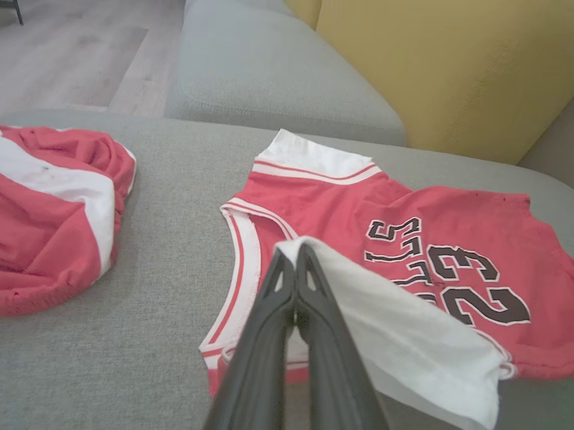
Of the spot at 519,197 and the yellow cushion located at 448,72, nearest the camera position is the spot at 519,197.
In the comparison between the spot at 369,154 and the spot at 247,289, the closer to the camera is the spot at 247,289.
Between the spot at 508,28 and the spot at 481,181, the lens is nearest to the spot at 481,181.
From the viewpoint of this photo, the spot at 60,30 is 165 centimeters away.
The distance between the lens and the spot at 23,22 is 163 centimeters.
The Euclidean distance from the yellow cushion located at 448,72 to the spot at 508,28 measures 13 centimeters.
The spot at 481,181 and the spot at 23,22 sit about 238 centimeters from each other.
